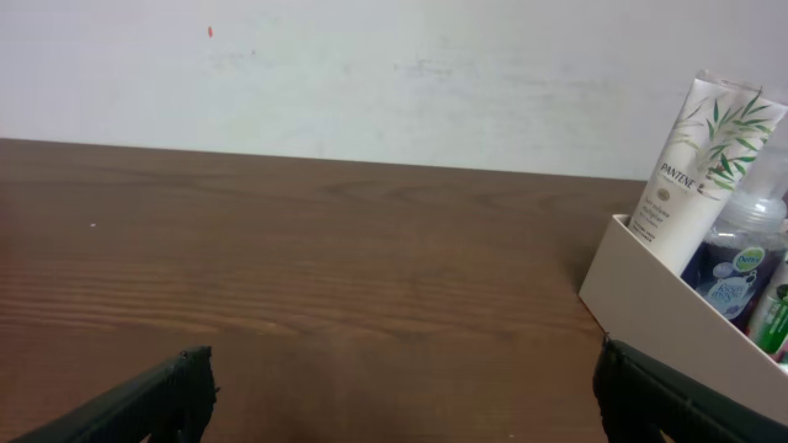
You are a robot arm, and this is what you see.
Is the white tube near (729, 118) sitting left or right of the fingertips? right
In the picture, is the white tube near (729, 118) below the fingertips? no
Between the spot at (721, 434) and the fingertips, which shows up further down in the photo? the spot at (721, 434)
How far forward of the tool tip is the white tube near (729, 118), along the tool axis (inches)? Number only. 7
